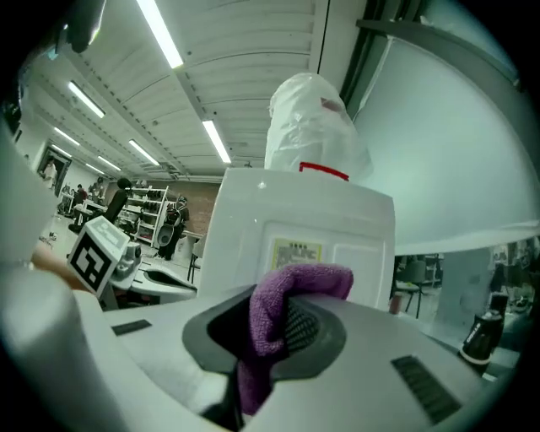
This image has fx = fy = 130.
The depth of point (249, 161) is 312.5cm.
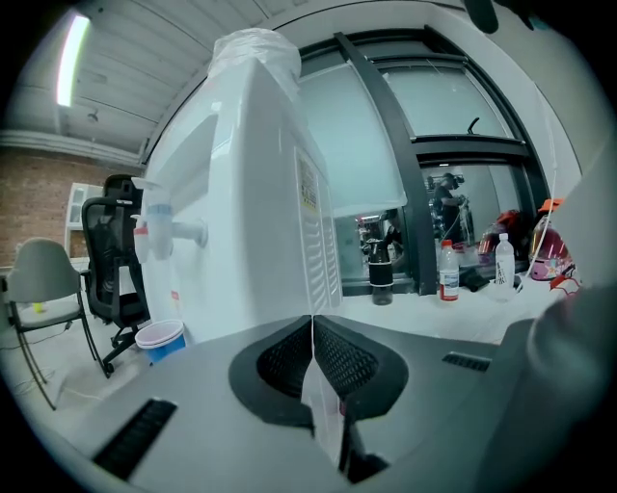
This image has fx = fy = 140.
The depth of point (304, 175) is 16.9cm.
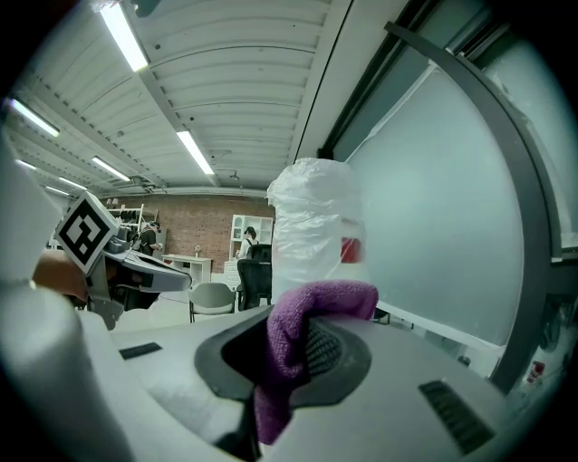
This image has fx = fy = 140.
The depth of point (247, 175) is 310.2cm.
